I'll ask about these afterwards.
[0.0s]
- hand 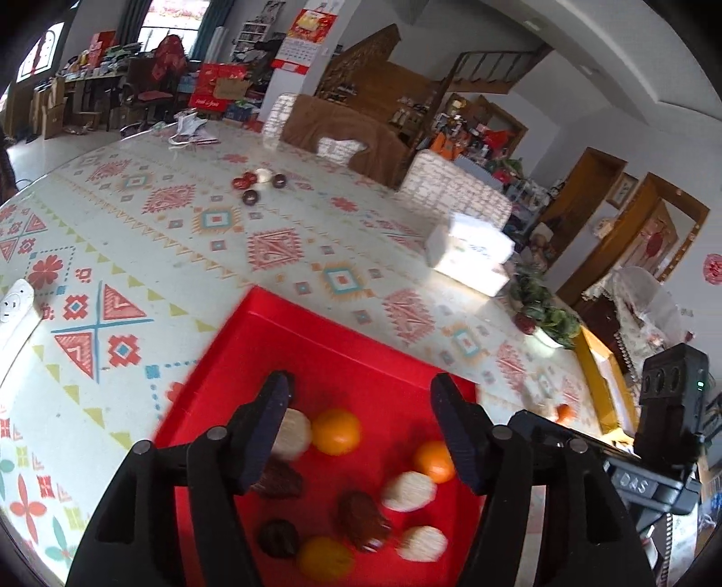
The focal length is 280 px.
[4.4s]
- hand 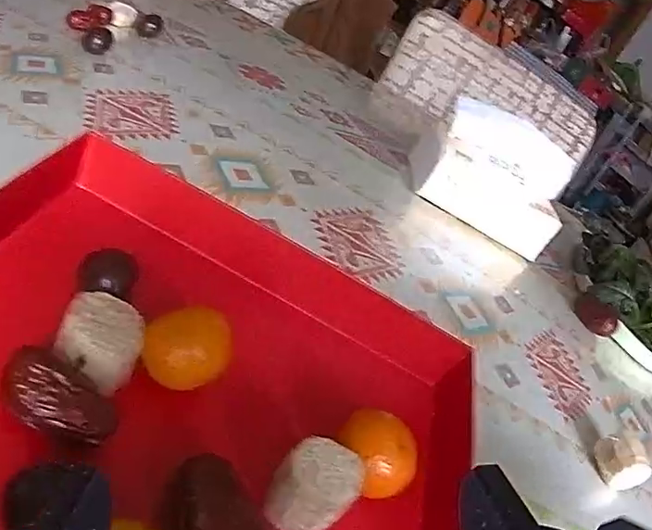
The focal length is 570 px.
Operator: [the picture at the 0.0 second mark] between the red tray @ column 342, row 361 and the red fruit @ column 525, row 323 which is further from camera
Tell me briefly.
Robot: The red fruit, I'd say.
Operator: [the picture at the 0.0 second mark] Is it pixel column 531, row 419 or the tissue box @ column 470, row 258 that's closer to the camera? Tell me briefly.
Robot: Pixel column 531, row 419, I think.
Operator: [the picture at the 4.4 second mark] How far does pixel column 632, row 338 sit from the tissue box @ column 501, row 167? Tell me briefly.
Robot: Around 8.4 inches.
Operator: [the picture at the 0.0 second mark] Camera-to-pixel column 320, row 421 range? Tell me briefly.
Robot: Close to 6.9 inches.
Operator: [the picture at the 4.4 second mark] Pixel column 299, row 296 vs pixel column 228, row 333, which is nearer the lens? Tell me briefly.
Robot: Pixel column 228, row 333, by the look of it.
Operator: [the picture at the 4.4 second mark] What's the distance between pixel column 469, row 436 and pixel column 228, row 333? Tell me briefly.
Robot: About 4.7 inches apart.
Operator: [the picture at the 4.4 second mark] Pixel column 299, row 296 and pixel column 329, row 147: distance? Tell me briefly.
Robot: roughly 9.3 inches
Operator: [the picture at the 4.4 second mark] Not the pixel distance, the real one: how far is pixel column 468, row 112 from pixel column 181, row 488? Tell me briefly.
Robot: roughly 16.9 inches
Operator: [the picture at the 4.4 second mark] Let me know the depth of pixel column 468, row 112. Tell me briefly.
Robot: Looks like 19.7 inches.
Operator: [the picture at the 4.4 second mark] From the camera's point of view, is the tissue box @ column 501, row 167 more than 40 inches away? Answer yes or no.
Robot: No.
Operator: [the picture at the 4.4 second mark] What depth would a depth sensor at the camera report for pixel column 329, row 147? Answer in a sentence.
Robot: It's roughly 19.6 inches from the lens.
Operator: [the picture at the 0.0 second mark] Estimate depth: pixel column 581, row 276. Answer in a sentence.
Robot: I'd estimate 87.4 inches.
